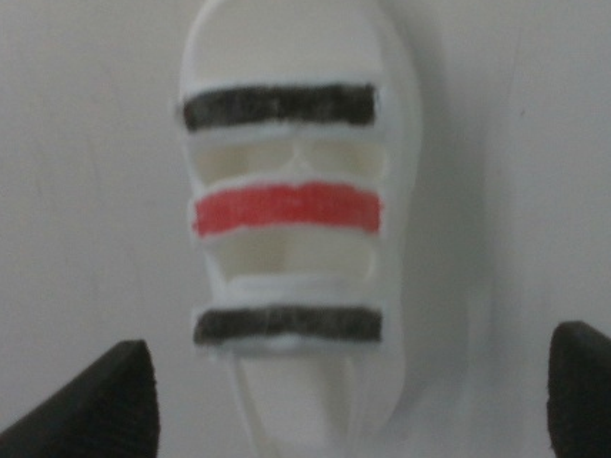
Projected onto the approach axis, the distance from the fingertips to the shoe at 290,229 comes to 1 inch.
To reach the shoe at 290,229, the hand has to go left.
